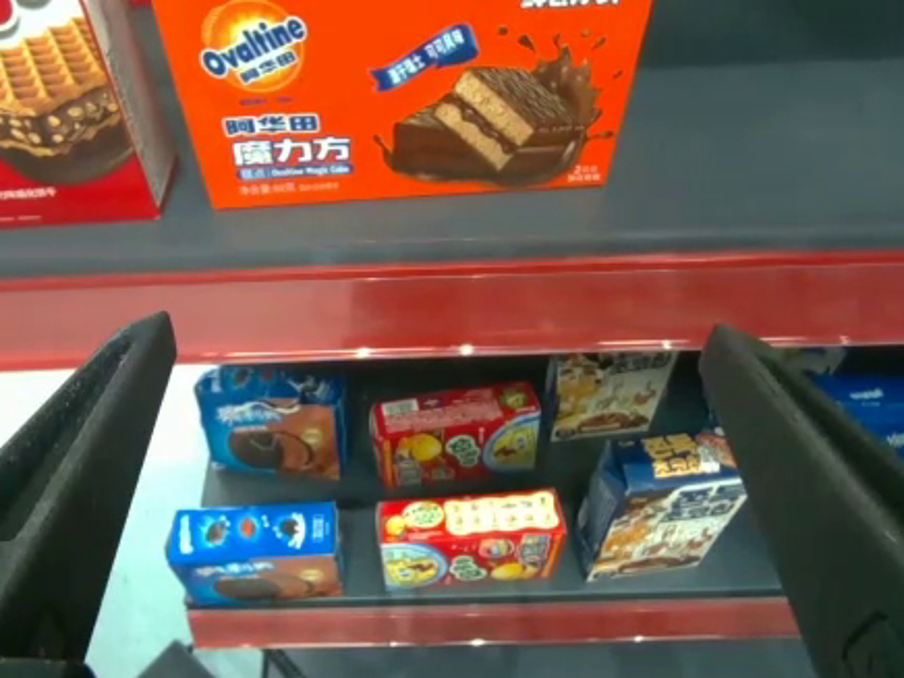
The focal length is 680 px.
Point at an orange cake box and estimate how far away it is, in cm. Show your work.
Position in the image: (455, 96)
Edges: (183, 104), (625, 104)
Size in the image = 625 - 183 = 442 px
Real size: about 15.8 cm
Depth = focal length * real size / size in the image = 680 * 15.8 / 442 = 24.3 cm
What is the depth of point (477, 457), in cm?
57.2
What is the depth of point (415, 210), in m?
0.27
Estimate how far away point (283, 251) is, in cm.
25.8
